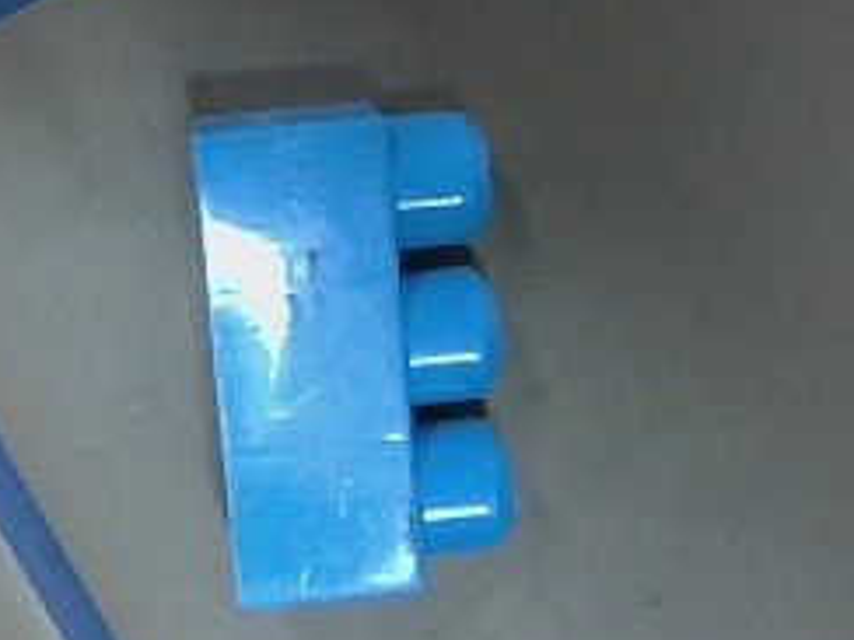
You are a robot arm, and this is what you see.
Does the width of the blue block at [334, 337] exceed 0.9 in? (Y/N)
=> Y
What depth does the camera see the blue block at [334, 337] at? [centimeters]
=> 31.2 cm
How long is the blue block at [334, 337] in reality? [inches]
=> 3.8 in
